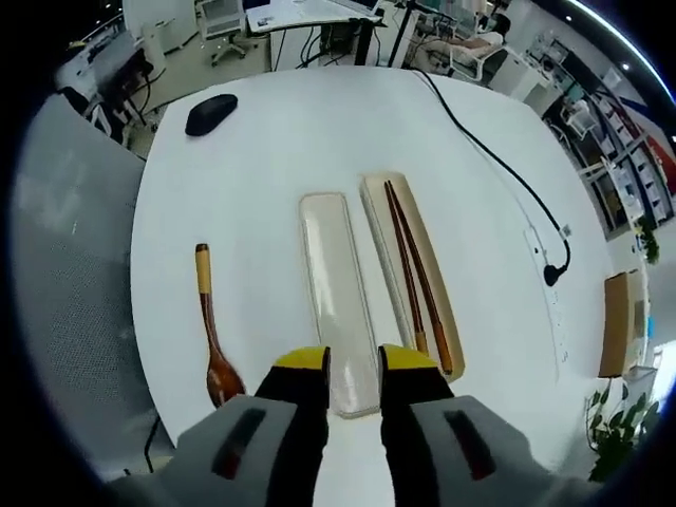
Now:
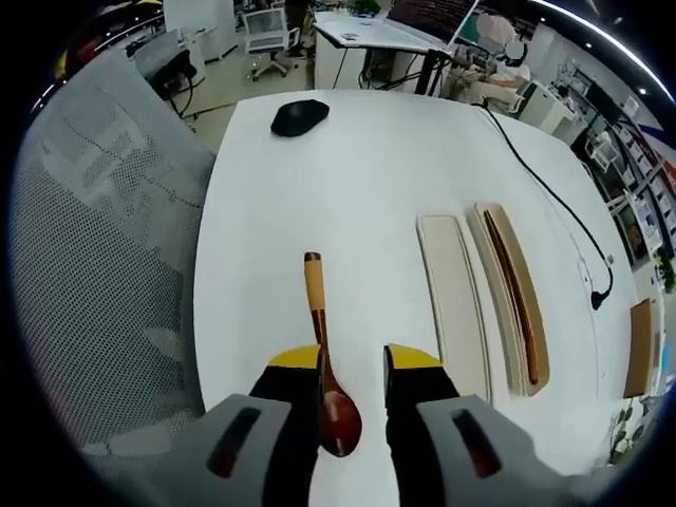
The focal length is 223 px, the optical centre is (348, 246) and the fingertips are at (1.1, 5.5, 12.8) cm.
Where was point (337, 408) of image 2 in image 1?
[218, 374]
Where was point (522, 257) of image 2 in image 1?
[424, 230]
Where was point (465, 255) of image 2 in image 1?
[349, 231]
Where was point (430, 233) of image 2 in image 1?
[309, 213]
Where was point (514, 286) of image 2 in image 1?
[417, 264]
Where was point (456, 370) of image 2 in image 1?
[336, 350]
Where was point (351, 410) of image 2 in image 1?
[232, 376]
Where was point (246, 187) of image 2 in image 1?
[162, 189]
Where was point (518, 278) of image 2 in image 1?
[420, 254]
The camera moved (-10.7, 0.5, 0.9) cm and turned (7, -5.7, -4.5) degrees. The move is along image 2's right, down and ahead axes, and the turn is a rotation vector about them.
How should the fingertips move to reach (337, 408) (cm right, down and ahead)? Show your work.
Same point in image 1: (218, 374)
Lens distortion: too large to triangulate
Estimated depth ≈ 14.8 cm
Right of the camera ≈ -0.9 cm
Down from the camera ≈ 13.3 cm
From the fingertips = (right, down, depth) − fingertips = (-0.9, 13.3, 14.8) − (1.1, 5.5, 12.8) = (-2.0, 7.8, 2.0) cm
Would the fingertips close on that exact spot? no
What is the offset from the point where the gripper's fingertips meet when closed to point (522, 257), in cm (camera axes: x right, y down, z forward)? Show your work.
Same point in image 1: (424, 230)
Lens distortion: too large to triangulate
Estimated depth ≈ 21.4 cm
Right of the camera ≈ 21.5 cm
Down from the camera ≈ 1.3 cm
From the fingertips = (right, down, depth) − fingertips = (21.5, 1.3, 21.4) − (1.1, 5.5, 12.8) = (20.4, -4.2, 8.6) cm
Would the fingertips close on that exact spot? no
